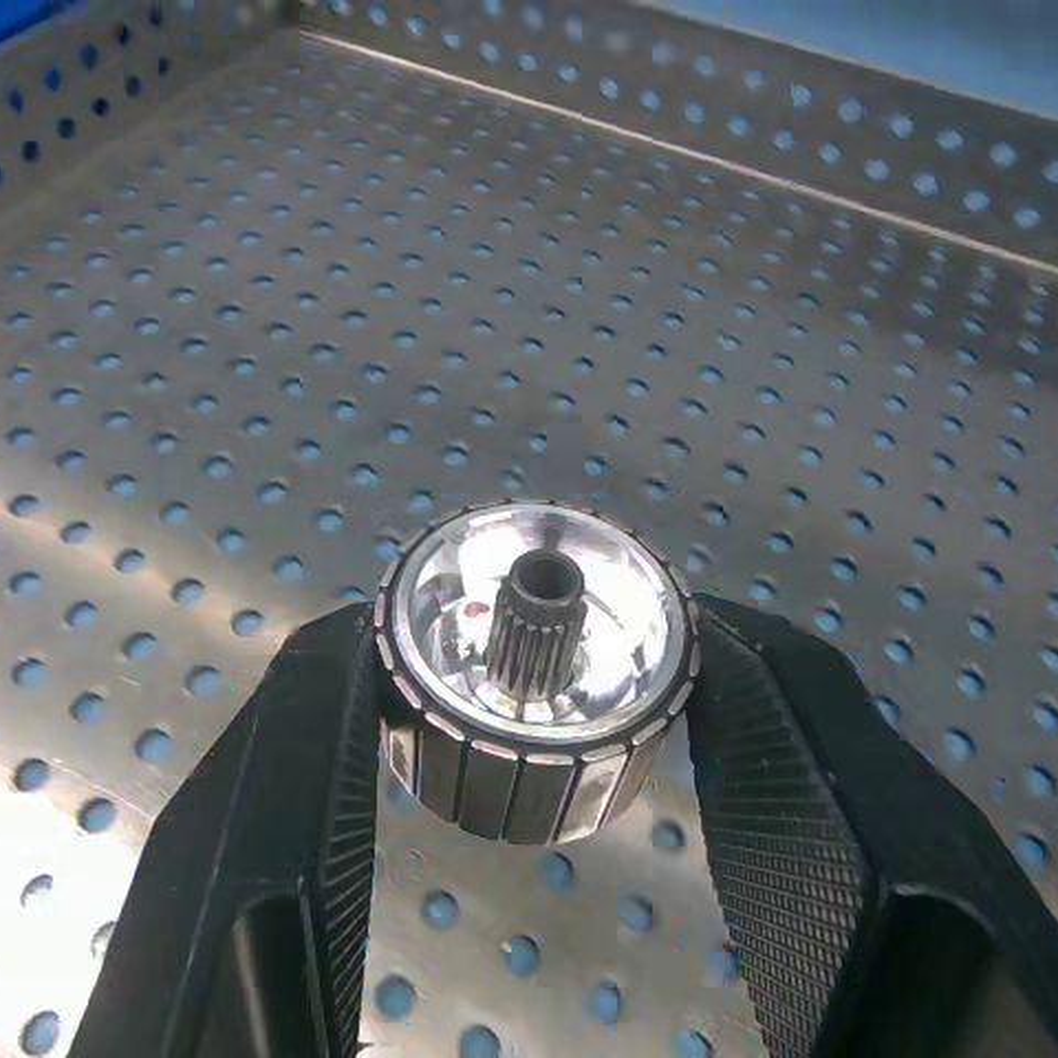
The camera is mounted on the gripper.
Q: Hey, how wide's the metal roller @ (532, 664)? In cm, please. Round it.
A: About 3 cm
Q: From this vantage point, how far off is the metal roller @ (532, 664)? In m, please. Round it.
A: About 0.09 m
